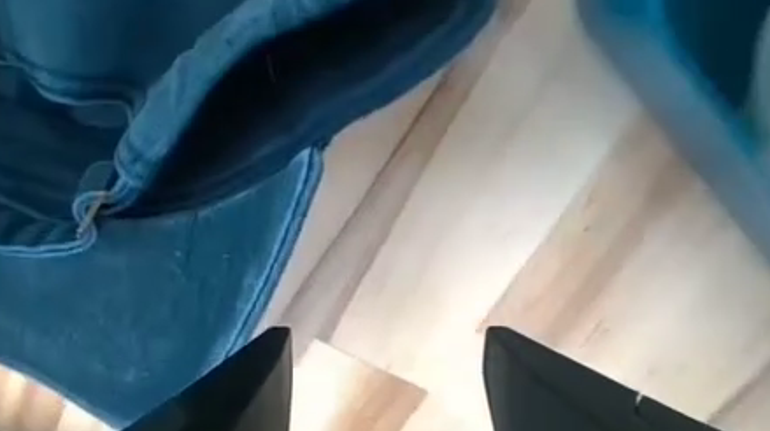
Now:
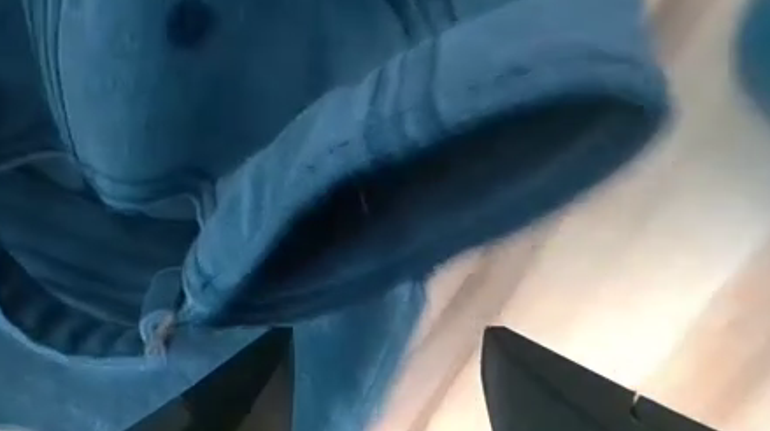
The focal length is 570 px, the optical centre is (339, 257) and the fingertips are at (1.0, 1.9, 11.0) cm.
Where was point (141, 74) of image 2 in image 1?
out of view
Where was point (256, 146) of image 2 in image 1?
[179, 52]
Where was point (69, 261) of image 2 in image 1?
[1, 163]
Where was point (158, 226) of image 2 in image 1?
[86, 136]
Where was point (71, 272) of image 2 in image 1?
[2, 172]
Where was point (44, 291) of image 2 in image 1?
out of view
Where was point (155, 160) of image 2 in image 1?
[90, 59]
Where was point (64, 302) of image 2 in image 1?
out of view
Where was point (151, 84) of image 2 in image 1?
out of view
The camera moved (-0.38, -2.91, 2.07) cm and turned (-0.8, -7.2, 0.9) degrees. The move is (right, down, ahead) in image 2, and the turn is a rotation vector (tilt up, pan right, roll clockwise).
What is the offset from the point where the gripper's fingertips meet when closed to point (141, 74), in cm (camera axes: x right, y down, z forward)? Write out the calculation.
Same point in image 1: out of view, so can't triangulate
Depth ≈ 11.3 cm
Right of the camera = (x - centre x) × depth / focal length = (141 - 339) × 11.3 / 570 = -3.9 cm
Down from the camera = (y - centre y) × depth / focal length = (74 - 257) × 11.3 / 570 = -3.6 cm
From the fingertips = (right, down, depth) - fingertips = (-3.9, -3.6, 11.3) - (1.0, 1.9, 11.0) = (-4.9, -5.5, 0.3) cm
Between the fingers? no
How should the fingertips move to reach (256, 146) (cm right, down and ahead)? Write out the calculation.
Same point in image 1: (179, 52)
Lens distortion: small
Without the rotation = (179, 52) rotated by (0.8, 7.2, -0.9) degrees = (250, 51)
Shift in y = 51 - 146 = -95 px
Pixels from centre = 51 - 257 = -206 px
Depth = (focal length × move down - pixels from centre × move ahead) / shift = (570 × (-2.91) - (-206) × 2.07) / (-95) = (-1658.7 - (-426.42)) / (-95) = -1232.28 / (-95) = 13.0 cm
Right of the camera = (x - centre x) × depth / focal length = (256 - 339) × 13.0 / 570 = -1.9 cm
Down from the camera = (y - centre y) × depth / focal length = (146 - 257) × 13.0 / 570 = -2.5 cm
From the fingertips = (right, down, depth) - fingertips = (-1.9, -2.5, 13.0) - (1.0, 1.9, 11.0) = (-2.9, -4.4, 2.0) cm
Between the fingers? no
